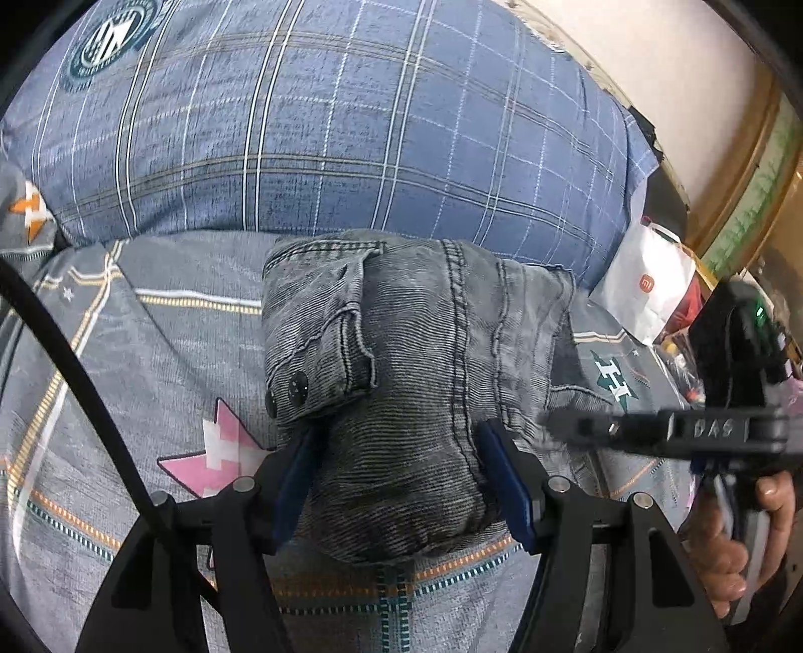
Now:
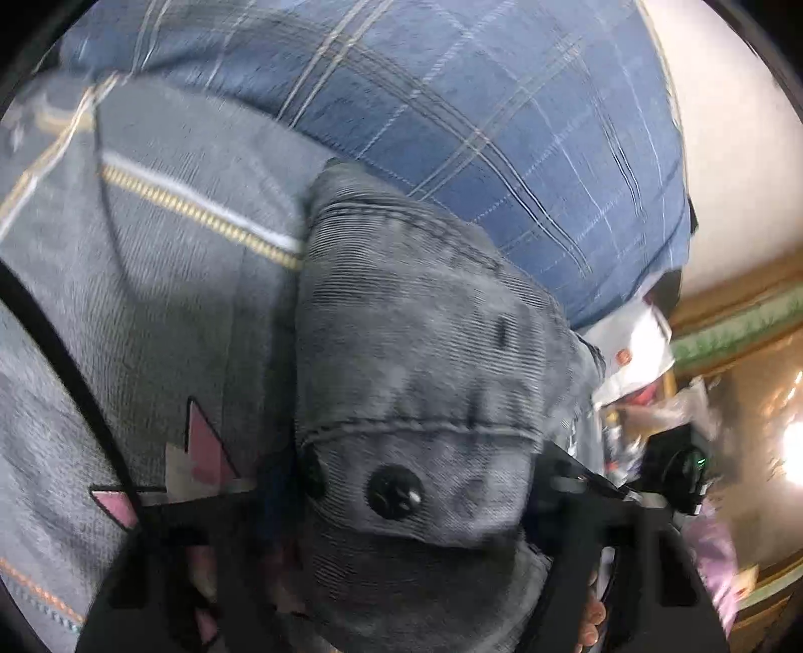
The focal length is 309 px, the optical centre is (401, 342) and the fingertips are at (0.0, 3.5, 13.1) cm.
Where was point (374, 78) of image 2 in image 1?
[289, 171]
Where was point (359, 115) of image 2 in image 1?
[296, 200]
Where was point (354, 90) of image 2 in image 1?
[281, 185]
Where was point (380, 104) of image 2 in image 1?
[304, 186]
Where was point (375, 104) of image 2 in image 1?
[301, 187]
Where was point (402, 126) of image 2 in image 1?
[329, 192]
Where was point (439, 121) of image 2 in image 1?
[353, 174]
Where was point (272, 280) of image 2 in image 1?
[260, 325]
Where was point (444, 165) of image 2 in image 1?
[378, 203]
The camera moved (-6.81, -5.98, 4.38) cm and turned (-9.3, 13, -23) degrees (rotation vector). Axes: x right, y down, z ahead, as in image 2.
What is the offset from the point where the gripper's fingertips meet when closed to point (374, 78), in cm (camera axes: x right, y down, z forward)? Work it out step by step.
In image 1: (289, 171)
Lens distortion: significant, but it mostly cancels in the depth
Without the rotation = (289, 171) rotated by (9.3, -13, 23) degrees = (291, 23)
Parallax in x = 291 - 374 = -83 px
Pixels from centre = 291 - 401 = -110 px
Depth = (focal length × move right - pixels from centre × move ahead) / parallax = (309 × (-6.81) - (-110) × 4.38) / (-83) = (-2104.29 - (-481.8)) / (-83) = -1622.49 / (-83) = 19.5 cm
Right of the camera ≈ -2.3 cm
Down from the camera ≈ -23.0 cm
From the fingertips = (right, down, depth) - fingertips = (-2.3, -23.0, 19.5) - (0.0, 3.5, 13.1) = (-2.3, -26.5, 6.4) cm
Between the fingers? no
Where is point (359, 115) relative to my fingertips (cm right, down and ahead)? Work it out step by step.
In image 1: (296, 200)
Lens distortion: significant, but it mostly cancels in the depth
Without the rotation = (296, 200) rotated by (9.3, -13, 23) degrees = (287, 64)
Parallax in x = 287 - 359 = -72 px
Pixels from centre = 287 - 401 = -114 px
Depth = (focal length × move right - pixels from centre × move ahead) / parallax = (309 × (-6.81) - (-114) × 4.38) / (-72) = (-2104.29 - (-499.32)) / (-72) = -1604.97 / (-72) = 22.3 cm
Right of the camera ≈ -3.8 cm
Down from the camera ≈ -20.5 cm
From the fingertips = (right, down, depth) - fingertips = (-3.8, -20.5, 22.3) - (0.0, 3.5, 13.1) = (-3.8, -24.0, 9.2) cm
Between the fingers? no
